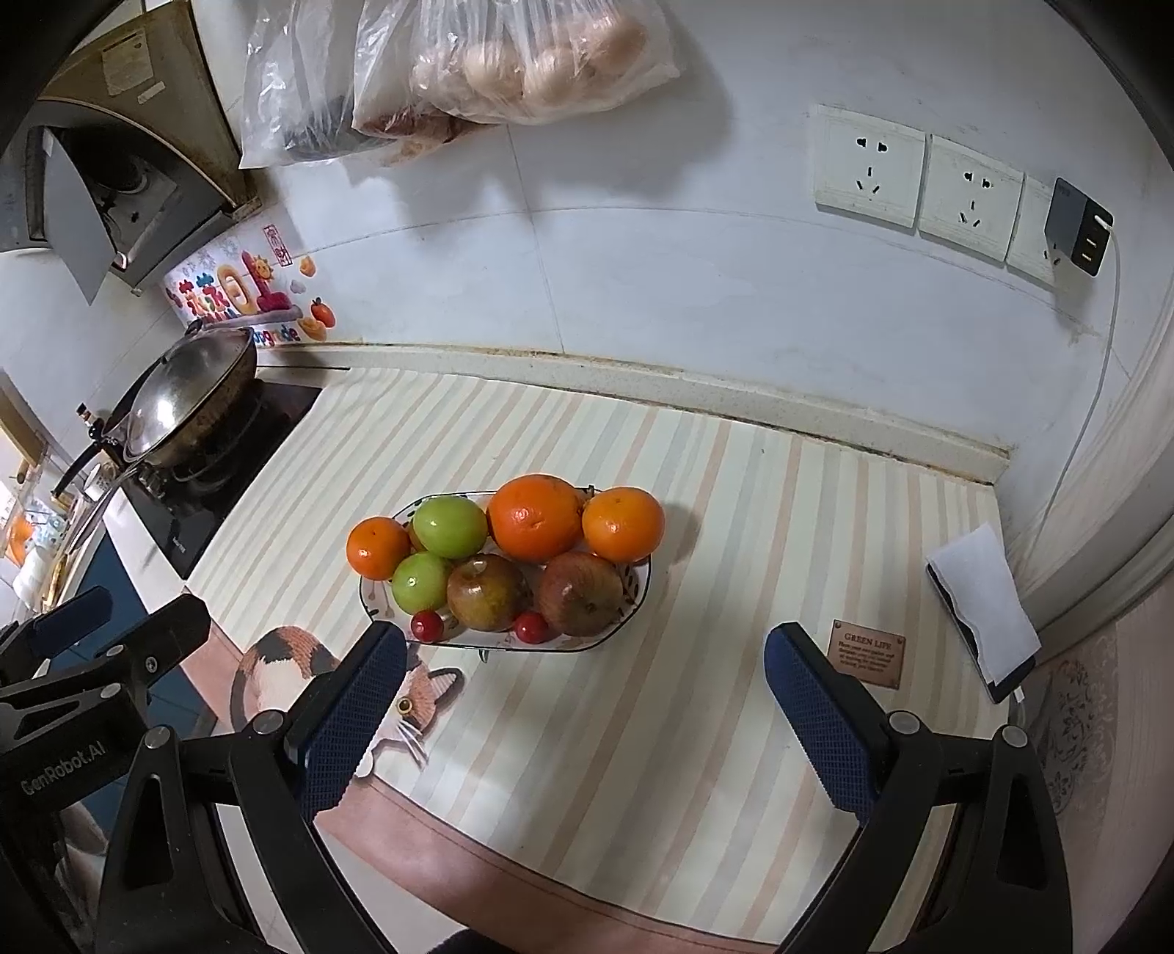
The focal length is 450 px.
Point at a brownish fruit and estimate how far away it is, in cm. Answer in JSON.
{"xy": [580, 588], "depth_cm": 32.5}
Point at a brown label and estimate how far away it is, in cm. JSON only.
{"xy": [866, 654], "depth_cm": 31.3}
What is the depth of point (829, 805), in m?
0.25
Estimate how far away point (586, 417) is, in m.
0.53
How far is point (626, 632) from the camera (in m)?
0.37
